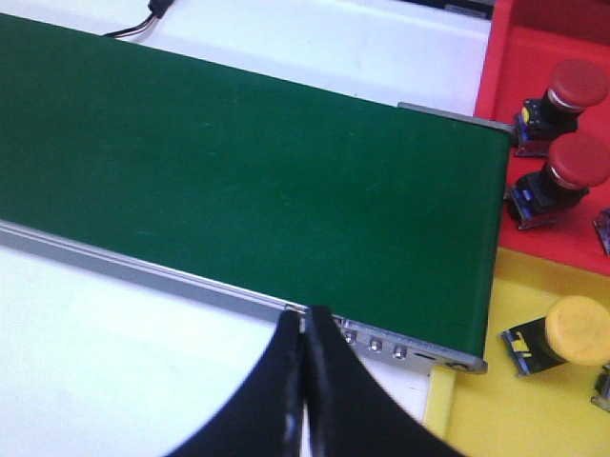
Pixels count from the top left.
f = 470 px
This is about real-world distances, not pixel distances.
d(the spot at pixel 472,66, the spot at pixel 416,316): 26.6cm
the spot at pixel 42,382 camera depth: 31.1cm
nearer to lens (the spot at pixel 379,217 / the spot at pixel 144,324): the spot at pixel 379,217
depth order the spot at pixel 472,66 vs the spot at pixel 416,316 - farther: the spot at pixel 472,66
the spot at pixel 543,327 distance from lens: 27.5cm
